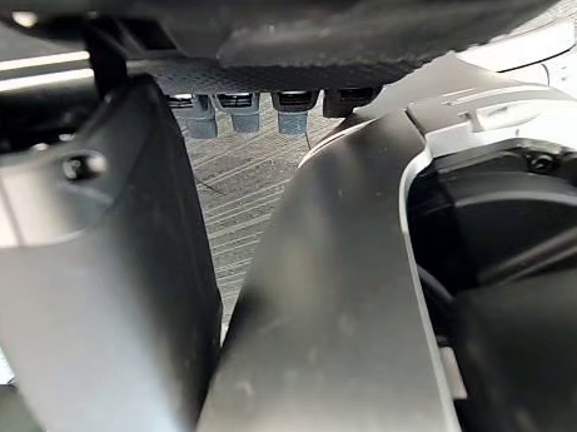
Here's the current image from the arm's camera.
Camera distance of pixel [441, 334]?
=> ~64 millimetres
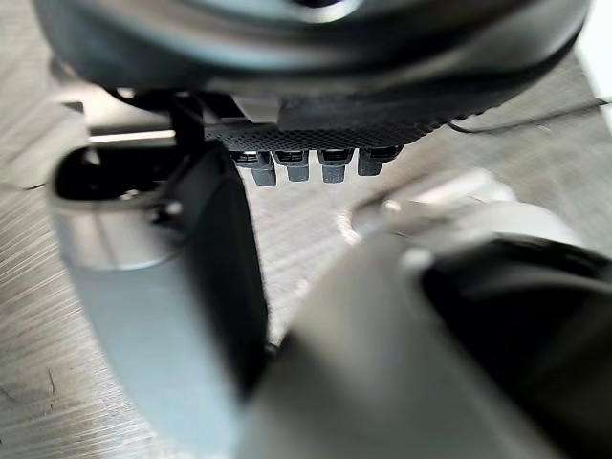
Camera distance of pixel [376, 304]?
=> ~83 millimetres
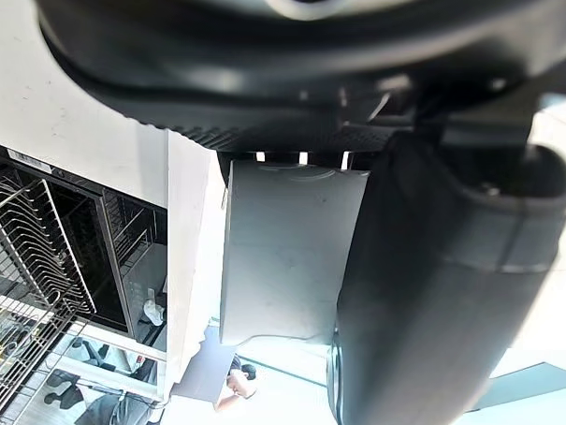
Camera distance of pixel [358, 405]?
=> ~65 millimetres
